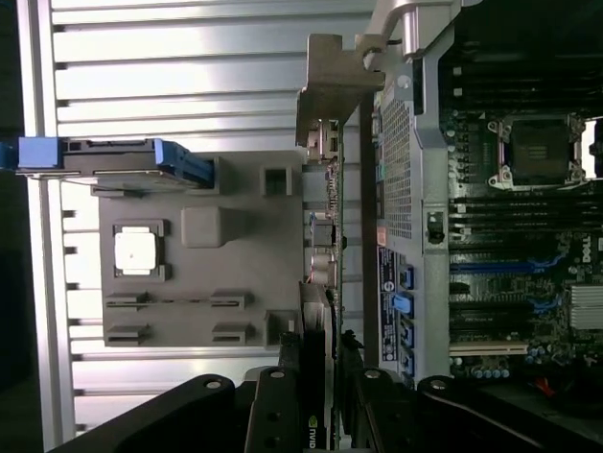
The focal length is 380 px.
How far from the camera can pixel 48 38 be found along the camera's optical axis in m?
0.407

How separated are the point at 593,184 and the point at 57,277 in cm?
57.6

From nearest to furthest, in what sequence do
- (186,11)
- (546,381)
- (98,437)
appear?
(98,437) → (546,381) → (186,11)

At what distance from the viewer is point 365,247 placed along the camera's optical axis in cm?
38.8

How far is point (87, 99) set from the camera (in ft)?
1.342

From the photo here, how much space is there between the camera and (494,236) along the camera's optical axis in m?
0.382

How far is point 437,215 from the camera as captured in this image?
23.5 centimetres

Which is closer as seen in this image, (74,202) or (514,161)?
(514,161)

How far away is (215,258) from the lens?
40.2 cm

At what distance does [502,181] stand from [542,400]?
0.695 feet

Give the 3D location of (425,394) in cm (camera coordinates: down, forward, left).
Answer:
(4.3, 9.5, -3.2)

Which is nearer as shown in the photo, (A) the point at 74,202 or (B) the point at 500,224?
(B) the point at 500,224

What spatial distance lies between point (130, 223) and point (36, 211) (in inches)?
4.52

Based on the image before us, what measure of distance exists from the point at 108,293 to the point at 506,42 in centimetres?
46.4

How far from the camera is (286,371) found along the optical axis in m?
0.108

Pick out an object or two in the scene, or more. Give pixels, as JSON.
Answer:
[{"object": "gpu", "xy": [333, 101]}]

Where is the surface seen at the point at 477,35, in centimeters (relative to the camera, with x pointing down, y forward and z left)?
(-16.4, 32.4, -15.2)

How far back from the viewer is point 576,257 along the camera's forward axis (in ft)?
1.253
